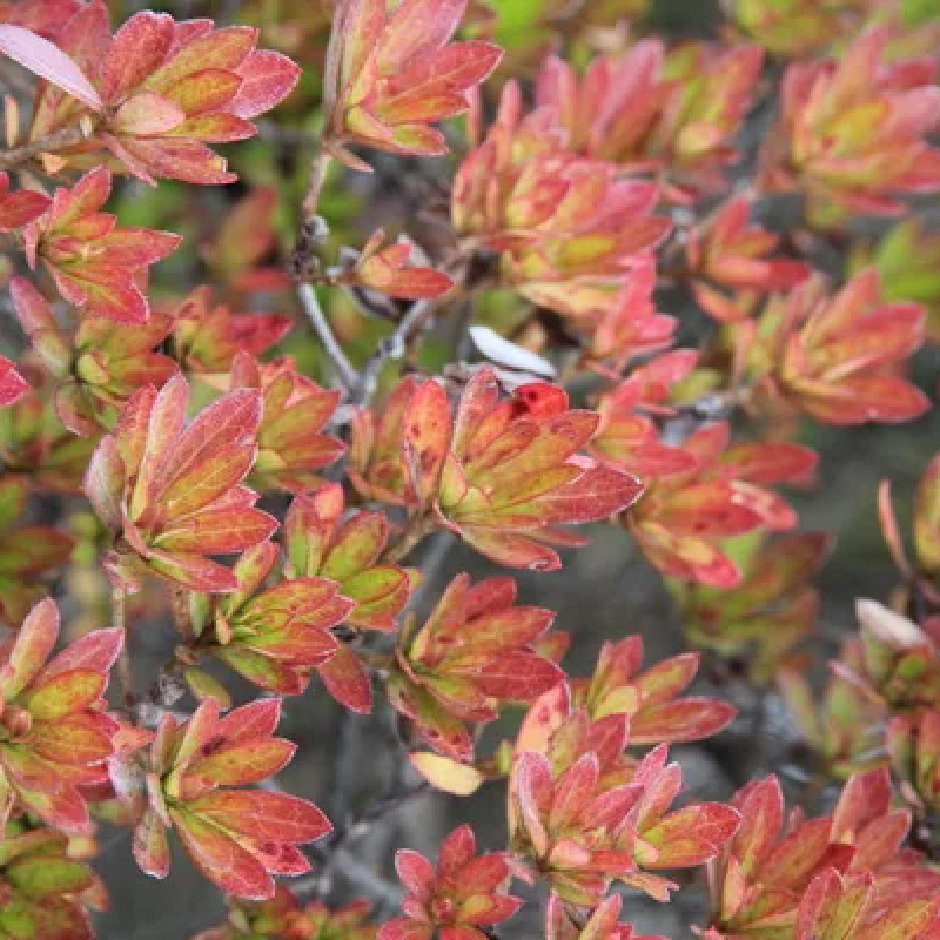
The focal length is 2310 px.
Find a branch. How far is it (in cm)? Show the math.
Pixel: (327, 334)
Edges: (301, 283), (356, 388)
Size in pixels = sqrt((356 - 301)^2 + (388 - 283)^2) = 119 px
True size ≈ 2.1 cm
Depth = focal length * true size / size in pixels = 2310 * 2.1 / 119 = 40.8 cm
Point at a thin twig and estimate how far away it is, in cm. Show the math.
Pixel: (123, 649)
Edges: (116, 588), (130, 715)
Size in pixels = sqrt((130 - 116)^2 + (715 - 588)^2) = 128 px
True size ≈ 2.1 cm
Depth = focal length * true size / size in pixels = 2310 * 2.1 / 128 = 37.9 cm
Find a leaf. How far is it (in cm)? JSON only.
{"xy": [45, 62], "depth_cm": 35.3}
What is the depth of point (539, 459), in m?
0.368
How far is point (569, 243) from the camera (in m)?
0.423
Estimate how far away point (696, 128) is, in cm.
46.1
